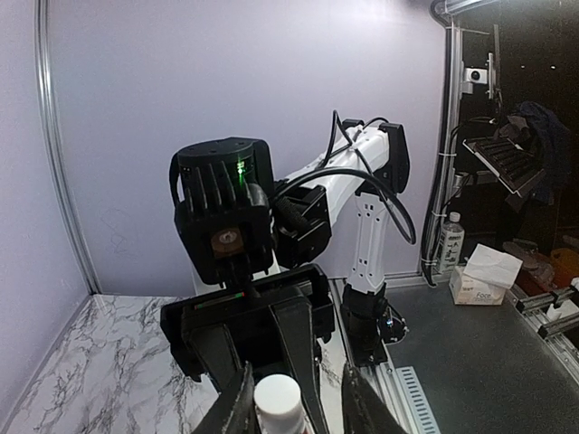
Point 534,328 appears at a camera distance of 23 in.
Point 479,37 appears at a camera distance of 22 in.
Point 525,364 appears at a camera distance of 19 in.
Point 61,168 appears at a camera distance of 26 in.
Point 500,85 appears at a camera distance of 19 in.
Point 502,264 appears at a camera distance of 25 in.
